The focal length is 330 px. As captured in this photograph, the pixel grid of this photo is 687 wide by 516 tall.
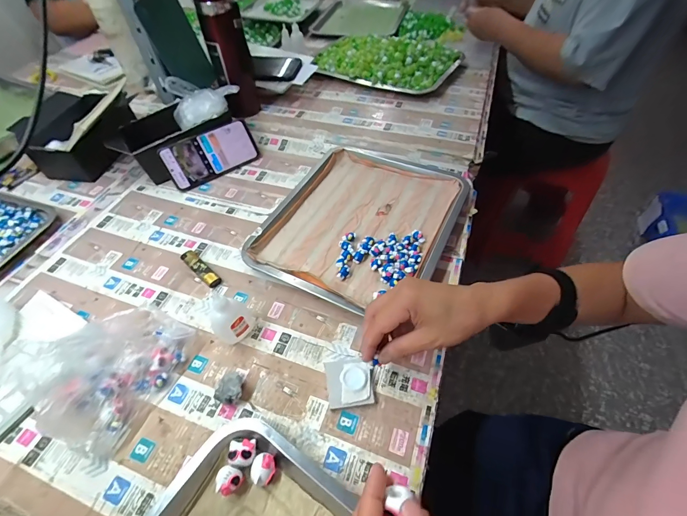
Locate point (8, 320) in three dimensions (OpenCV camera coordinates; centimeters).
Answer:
(-42.5, 7.9, 42.0)

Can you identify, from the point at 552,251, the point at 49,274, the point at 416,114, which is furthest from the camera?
the point at 552,251

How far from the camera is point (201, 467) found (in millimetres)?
318

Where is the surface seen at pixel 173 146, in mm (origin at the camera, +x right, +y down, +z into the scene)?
(-289, -189, 564)

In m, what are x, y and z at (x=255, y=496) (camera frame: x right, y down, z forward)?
(-0.082, 0.222, 0.310)

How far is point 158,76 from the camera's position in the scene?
1.966 feet

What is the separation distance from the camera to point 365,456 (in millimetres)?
329

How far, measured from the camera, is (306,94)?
0.720 meters

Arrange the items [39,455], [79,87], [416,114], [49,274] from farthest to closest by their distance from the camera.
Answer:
[79,87] → [416,114] → [49,274] → [39,455]

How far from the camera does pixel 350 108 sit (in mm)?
679

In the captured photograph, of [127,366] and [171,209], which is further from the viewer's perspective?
[171,209]

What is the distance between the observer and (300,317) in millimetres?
434

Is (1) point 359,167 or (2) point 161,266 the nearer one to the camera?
(2) point 161,266

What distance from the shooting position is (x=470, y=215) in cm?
52.9

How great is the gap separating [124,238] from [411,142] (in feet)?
1.665

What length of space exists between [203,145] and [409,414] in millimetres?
537

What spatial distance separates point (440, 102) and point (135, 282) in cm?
63.2

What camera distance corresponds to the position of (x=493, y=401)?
0.986 metres

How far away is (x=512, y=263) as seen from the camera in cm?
132.5

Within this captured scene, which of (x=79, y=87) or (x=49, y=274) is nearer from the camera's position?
(x=49, y=274)

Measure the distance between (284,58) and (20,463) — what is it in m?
0.744

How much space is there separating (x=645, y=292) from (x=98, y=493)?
571 mm

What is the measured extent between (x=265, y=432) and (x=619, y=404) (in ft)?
3.633
